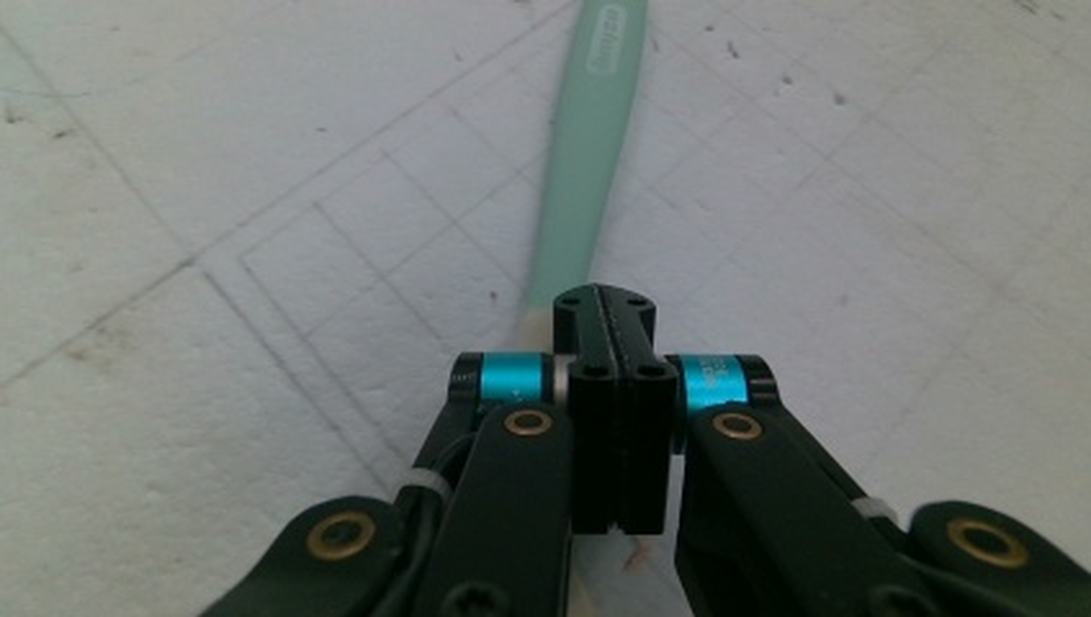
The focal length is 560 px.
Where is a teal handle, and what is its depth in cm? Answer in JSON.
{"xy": [608, 44], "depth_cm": 14.6}
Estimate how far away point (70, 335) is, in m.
0.110
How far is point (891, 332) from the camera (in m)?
0.119
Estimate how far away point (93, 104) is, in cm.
13.1
